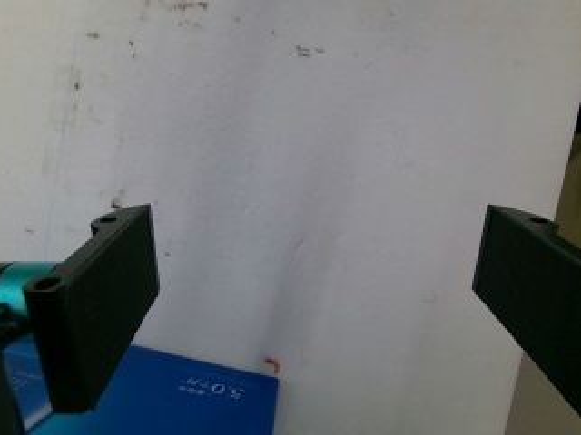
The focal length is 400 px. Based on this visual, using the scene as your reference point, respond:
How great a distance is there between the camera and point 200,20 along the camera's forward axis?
23.0cm

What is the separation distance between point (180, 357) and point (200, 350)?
13mm

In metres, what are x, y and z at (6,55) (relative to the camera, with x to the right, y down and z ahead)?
(-0.173, -0.099, 0.234)

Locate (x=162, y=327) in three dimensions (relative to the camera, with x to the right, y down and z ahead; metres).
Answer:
(-0.080, 0.068, 0.243)

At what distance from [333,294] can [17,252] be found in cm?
19.9

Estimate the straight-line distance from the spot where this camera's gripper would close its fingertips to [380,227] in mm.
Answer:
131

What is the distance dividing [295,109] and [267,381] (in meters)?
0.163

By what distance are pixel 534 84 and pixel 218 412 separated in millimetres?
251

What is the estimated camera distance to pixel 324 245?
0.781 feet

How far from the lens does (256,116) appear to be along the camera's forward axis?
23.3cm

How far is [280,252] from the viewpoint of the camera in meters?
0.239

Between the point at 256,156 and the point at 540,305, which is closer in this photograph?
the point at 540,305

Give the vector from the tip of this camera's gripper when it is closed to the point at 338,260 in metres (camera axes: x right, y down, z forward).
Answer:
(0.022, 0.018, 0.125)

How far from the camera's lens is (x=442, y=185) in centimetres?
23.4

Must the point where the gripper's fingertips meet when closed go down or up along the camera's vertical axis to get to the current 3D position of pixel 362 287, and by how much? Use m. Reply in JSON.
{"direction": "down", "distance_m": 0.035}

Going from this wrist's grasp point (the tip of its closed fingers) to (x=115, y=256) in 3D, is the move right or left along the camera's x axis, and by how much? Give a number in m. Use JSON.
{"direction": "left", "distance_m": 0.044}

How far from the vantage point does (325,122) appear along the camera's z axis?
233 millimetres

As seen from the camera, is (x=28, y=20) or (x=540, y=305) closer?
(x=540, y=305)

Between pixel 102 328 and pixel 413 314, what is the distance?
0.201 meters

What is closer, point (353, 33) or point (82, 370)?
point (82, 370)

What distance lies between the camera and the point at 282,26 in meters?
0.229

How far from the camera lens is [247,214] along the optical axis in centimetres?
23.7

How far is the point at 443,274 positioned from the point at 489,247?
0.477 feet

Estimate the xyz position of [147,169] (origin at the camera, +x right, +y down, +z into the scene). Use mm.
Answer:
(-86, -29, 236)

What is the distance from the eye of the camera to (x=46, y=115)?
236mm
